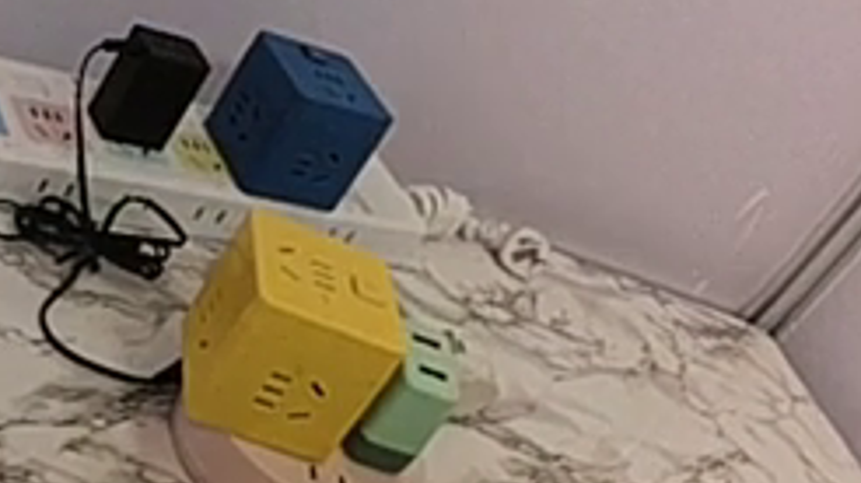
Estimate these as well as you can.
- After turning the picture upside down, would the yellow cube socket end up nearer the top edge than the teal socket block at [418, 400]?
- no
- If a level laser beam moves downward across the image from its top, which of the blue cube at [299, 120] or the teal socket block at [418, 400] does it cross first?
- the blue cube
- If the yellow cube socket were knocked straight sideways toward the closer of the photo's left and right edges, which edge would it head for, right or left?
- left
